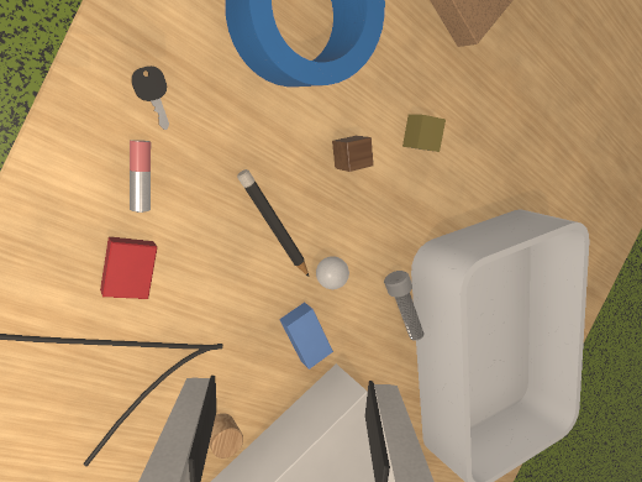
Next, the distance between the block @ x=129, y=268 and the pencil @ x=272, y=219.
Straight line: 11.9 centimetres.
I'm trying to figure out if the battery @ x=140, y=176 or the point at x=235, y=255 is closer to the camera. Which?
That's the battery @ x=140, y=176.
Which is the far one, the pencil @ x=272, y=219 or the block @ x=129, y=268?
The more distant is the pencil.
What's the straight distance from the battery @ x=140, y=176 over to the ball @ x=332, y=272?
Looks like 17.8 centimetres.
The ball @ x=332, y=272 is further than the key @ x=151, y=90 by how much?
It's 8.7 centimetres deeper.
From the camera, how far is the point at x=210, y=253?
Roughly 39.8 centimetres.
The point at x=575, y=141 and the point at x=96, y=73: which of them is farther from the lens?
The point at x=575, y=141 is the farther one.
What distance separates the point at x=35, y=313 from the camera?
I'd say 34.3 centimetres.
